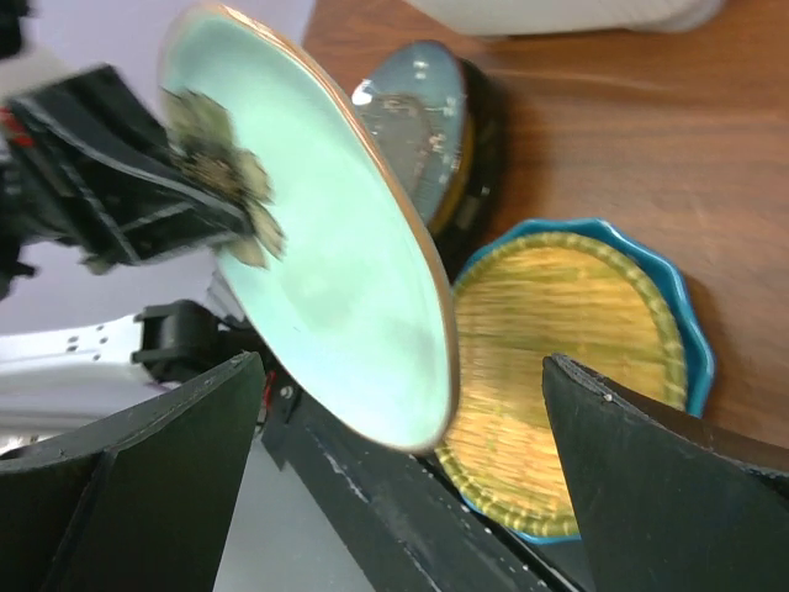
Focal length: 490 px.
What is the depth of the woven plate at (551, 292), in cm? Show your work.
Real span ~ 17.6 cm
Edges: (454, 482), (636, 266)
Apparent span = sqrt((636 - 454)**2 + (482 - 266)**2) = 282 px
Depth = focal length * real span / apparent span = 490 * 17.6 / 282 = 30.6 cm
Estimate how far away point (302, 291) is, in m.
0.25
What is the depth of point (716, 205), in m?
0.26
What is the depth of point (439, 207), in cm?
35.3
